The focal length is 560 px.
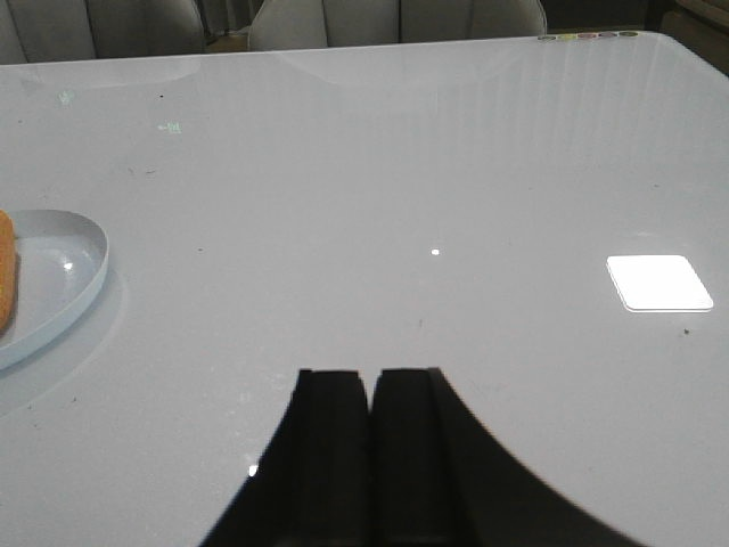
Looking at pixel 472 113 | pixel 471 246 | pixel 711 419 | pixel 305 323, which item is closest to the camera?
pixel 711 419

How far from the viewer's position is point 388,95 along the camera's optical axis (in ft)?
2.206

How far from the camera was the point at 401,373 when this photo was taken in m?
0.109

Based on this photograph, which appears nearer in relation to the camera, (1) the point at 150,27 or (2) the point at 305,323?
(2) the point at 305,323

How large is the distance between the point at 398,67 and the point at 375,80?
5.7cm

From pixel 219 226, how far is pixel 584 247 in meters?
0.279

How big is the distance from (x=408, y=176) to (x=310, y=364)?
9.26 inches

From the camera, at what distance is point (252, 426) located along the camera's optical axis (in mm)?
292

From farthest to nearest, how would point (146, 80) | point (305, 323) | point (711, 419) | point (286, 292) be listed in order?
point (146, 80)
point (286, 292)
point (305, 323)
point (711, 419)

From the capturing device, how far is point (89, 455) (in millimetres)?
284

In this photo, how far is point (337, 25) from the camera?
0.987 m

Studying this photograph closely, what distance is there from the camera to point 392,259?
0.402 m

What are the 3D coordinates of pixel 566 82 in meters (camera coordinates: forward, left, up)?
(0.669, -0.244, 0.210)

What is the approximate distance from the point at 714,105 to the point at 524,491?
2.139ft

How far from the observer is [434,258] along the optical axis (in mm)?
400

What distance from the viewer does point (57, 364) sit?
0.338 m

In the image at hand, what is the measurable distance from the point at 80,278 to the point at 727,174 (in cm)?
51.8

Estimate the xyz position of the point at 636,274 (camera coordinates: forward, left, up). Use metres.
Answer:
(0.373, -0.181, -0.009)

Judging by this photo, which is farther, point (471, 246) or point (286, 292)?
point (471, 246)

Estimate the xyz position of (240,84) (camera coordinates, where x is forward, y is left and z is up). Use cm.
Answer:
(73.5, 15.6, 22.9)

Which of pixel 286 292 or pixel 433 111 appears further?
pixel 433 111

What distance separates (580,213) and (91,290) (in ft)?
1.169

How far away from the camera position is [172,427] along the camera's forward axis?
29.5cm
